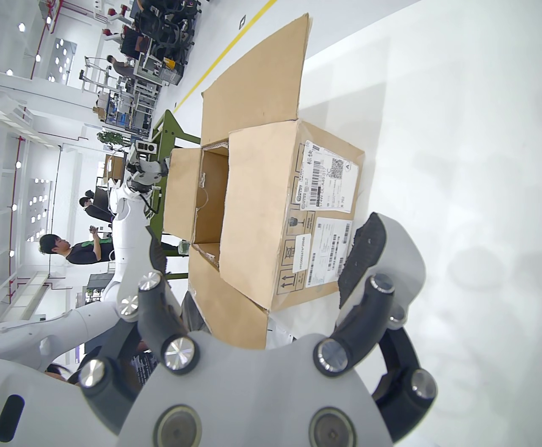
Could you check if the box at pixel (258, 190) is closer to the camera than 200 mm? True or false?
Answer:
False.
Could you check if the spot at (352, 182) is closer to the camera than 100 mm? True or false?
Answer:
False.
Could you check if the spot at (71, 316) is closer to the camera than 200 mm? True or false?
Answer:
False.
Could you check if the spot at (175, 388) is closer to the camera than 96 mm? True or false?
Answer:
True.
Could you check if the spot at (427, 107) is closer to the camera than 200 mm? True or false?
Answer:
False.
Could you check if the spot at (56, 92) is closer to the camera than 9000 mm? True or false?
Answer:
True.
